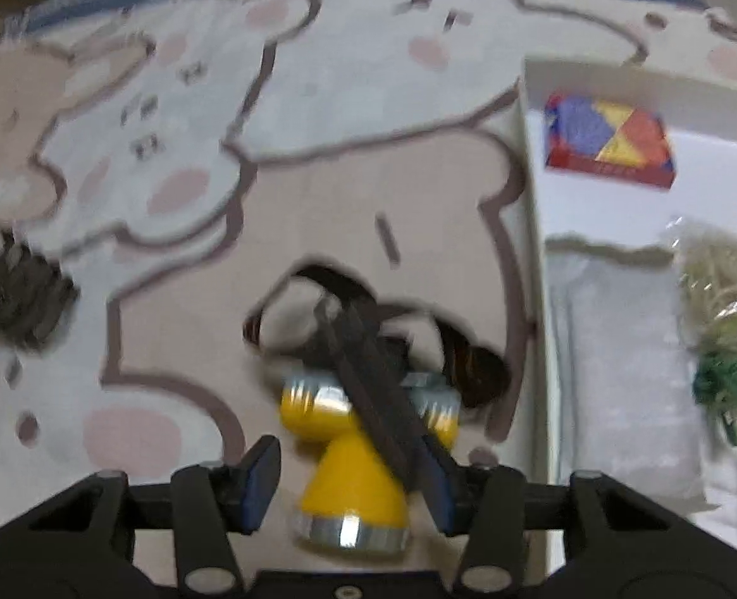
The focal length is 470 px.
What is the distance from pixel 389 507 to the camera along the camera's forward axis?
0.591ft

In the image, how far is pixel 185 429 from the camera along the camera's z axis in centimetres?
23.1

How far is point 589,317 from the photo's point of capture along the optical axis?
22.6 centimetres

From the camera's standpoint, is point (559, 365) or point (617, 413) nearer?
point (617, 413)

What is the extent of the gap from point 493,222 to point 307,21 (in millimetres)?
275

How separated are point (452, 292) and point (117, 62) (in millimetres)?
443

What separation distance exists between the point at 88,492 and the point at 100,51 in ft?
1.82

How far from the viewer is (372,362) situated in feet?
0.61

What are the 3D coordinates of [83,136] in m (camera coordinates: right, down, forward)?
(-0.271, -0.163, 0.379)

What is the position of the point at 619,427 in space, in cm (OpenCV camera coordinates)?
(11.8, 5.7, 19.4)

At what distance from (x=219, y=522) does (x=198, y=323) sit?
208 millimetres

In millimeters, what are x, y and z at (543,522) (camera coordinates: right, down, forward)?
(37, 46, 87)

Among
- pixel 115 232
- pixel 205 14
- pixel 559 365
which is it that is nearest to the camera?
pixel 559 365

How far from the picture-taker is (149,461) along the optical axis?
22.2 cm

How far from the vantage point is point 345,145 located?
0.32m

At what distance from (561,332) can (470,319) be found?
50mm

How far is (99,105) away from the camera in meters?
0.40

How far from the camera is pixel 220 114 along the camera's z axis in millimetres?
354

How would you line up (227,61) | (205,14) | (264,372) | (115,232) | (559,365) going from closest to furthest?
(559,365) < (264,372) < (115,232) < (227,61) < (205,14)

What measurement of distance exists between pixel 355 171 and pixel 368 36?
0.16 meters

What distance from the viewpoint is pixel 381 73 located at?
352 mm

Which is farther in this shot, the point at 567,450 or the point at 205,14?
the point at 205,14

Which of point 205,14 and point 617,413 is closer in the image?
point 617,413
